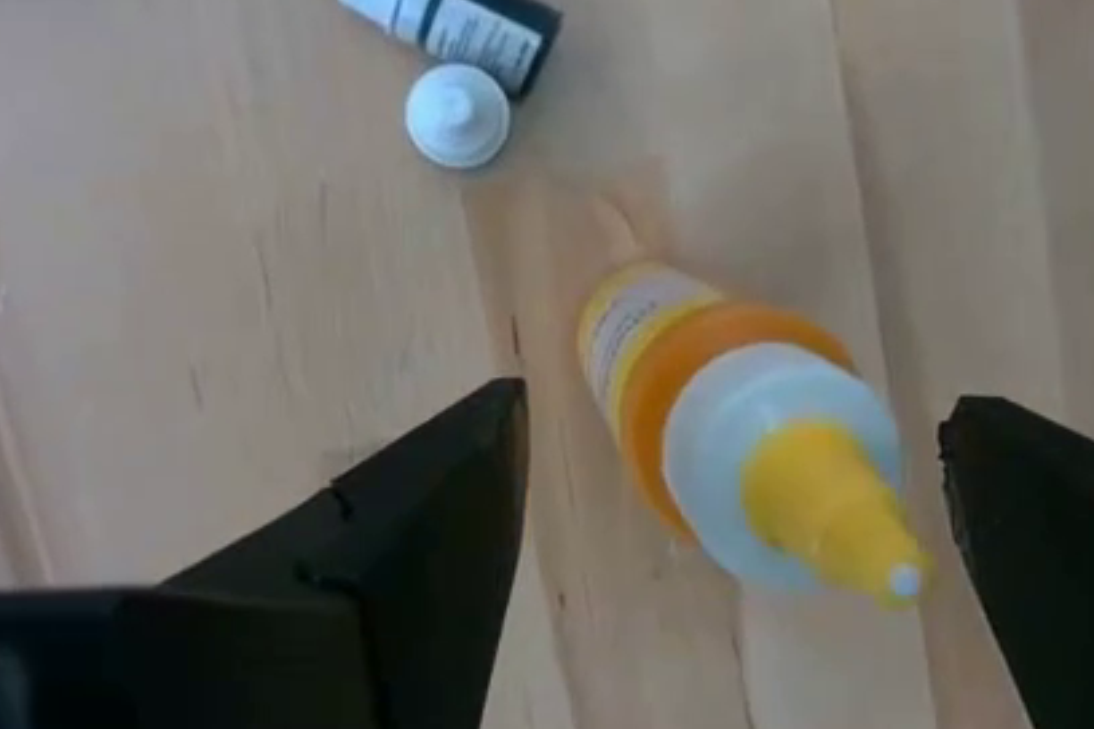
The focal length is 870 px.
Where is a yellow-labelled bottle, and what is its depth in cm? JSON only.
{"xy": [746, 414], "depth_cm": 10.0}
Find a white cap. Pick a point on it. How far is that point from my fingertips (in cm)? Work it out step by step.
Where the fingertips would meet: at (747, 423), depth ≈ 11.0 cm
White cap: at (459, 105), depth ≈ 14.3 cm
Forward = object depth - fingertip depth = 14.3 - 11.0 = 3.3 cm
Right of the fingertips ≈ -4.4 cm
Down from the fingertips ≈ -4.6 cm
Total distance = √(forward² + right² + down²) = √(3.3² + (-4.4)² + (-4.6)²) = 7.2 cm
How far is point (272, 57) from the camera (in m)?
0.170
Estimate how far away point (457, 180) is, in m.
0.180
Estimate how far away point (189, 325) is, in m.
0.172
